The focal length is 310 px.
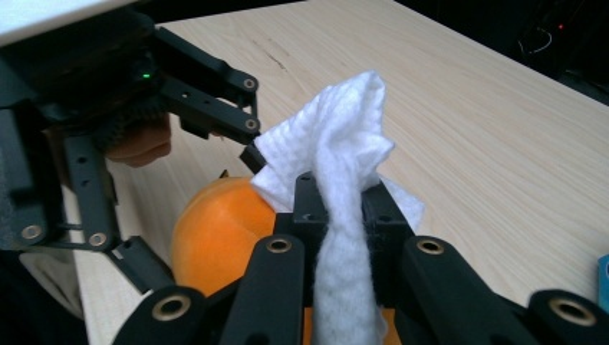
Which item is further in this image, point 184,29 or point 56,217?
point 184,29

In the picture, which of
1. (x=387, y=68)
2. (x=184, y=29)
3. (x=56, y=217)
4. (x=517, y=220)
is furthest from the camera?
(x=184, y=29)

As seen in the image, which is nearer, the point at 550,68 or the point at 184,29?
the point at 184,29

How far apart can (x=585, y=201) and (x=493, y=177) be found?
3.17 inches

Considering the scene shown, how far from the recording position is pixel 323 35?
0.493 metres

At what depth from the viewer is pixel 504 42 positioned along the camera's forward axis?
146.5 cm

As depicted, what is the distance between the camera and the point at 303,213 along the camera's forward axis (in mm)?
80

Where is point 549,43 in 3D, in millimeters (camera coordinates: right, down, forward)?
(1151, -603, 1455)

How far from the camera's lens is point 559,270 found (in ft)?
0.771

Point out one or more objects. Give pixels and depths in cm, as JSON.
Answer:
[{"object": "white wipe", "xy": [338, 166], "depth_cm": 8.8}, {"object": "toy", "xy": [216, 230], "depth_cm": 10.6}]

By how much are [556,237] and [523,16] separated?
1.558 meters

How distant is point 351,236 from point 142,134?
0.139m

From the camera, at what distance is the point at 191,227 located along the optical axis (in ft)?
0.368

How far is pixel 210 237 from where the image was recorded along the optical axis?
10.5 cm

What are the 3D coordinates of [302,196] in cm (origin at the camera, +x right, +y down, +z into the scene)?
(-0.1, 0.7, 8.8)

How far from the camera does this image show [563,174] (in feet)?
1.011

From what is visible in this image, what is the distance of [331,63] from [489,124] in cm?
21.3

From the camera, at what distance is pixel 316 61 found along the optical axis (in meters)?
0.433
